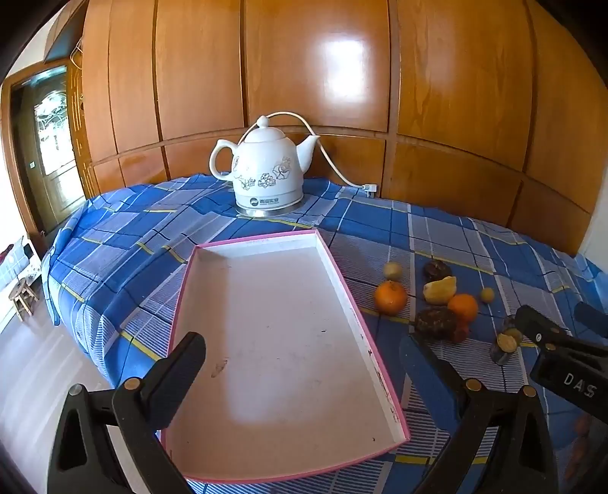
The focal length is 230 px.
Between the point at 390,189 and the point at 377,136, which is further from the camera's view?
the point at 390,189

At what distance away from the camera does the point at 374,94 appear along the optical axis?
41.6 centimetres

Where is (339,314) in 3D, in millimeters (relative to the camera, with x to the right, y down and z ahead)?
(42, 56, 259)

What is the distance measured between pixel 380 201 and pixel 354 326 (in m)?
0.385

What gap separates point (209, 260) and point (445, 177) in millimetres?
558

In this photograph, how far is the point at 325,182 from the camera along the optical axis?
592 millimetres

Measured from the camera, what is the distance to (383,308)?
25.0 cm

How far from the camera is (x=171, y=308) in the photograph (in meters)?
0.267

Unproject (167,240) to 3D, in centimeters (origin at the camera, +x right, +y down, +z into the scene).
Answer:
(-26.0, -4.7, 39.8)

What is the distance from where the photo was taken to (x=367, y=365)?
202mm

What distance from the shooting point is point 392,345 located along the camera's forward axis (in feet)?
0.743

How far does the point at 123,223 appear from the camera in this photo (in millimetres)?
496

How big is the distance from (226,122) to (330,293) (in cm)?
59.3

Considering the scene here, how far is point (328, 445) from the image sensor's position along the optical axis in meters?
0.147

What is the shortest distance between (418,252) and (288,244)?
0.219 m

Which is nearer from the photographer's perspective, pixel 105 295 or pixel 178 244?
pixel 105 295

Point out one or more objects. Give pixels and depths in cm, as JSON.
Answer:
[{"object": "plug", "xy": [370, 187], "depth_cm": 53.4}, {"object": "pink-rimmed tray", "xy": [340, 283], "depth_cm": 26.5}]

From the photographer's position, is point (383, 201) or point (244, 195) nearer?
point (244, 195)
